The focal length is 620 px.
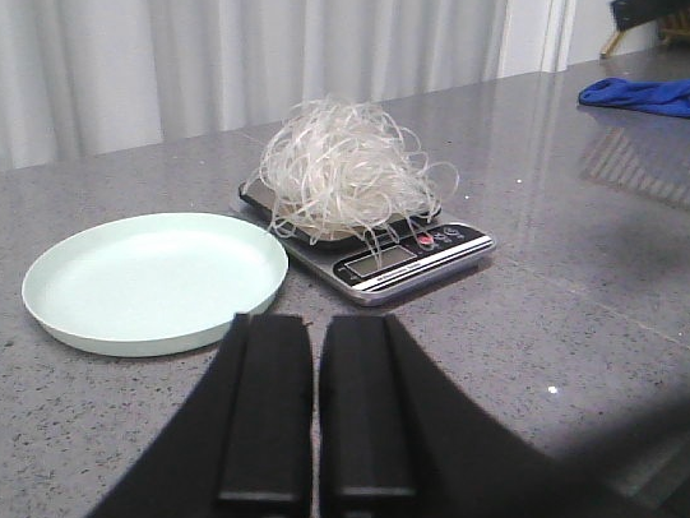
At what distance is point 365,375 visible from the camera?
97 mm

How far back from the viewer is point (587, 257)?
533 millimetres

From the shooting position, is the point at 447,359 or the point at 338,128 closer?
the point at 447,359

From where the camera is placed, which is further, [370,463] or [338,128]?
[338,128]

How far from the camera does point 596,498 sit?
6.7 cm

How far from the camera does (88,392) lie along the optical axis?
1.202 feet

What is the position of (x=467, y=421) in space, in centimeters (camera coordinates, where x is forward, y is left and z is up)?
(8.1, -1.5, -2.0)

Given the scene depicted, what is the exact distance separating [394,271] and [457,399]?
0.374 meters

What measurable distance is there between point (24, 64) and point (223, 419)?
702mm

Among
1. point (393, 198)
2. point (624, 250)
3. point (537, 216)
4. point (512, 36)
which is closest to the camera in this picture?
point (393, 198)

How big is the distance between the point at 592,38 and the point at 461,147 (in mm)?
752

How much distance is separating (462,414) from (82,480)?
28.4 cm

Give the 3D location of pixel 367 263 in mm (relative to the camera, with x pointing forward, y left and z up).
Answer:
(467, -17, -3)

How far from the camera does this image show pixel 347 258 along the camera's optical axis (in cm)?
47.1

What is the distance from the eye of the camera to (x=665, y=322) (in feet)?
1.477

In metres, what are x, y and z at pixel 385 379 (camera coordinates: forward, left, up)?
(0.096, -0.006, -0.018)

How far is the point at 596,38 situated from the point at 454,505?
58.33 inches

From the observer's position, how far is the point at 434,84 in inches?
42.02

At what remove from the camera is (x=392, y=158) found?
1.612ft

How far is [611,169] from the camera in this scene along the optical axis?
0.732 metres

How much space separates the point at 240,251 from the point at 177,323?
10.4 centimetres

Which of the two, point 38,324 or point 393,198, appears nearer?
point 38,324

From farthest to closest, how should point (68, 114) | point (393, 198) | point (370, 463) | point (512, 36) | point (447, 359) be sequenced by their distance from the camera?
1. point (512, 36)
2. point (68, 114)
3. point (393, 198)
4. point (447, 359)
5. point (370, 463)
